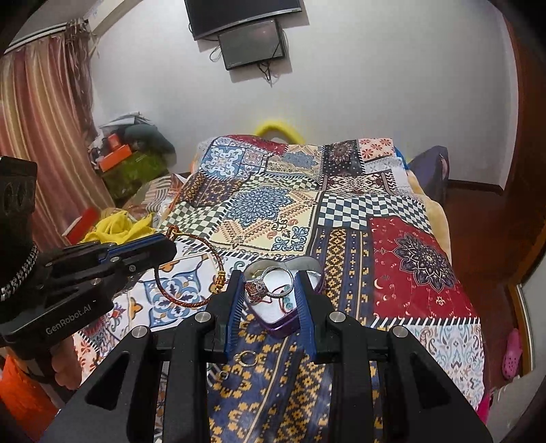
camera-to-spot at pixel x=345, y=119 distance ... 118.7 centimetres.
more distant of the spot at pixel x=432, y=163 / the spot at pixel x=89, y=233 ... The spot at pixel x=432, y=163.
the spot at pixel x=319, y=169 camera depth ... 68.2 centimetres.
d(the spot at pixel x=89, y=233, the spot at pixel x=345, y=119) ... 148.2 centimetres.
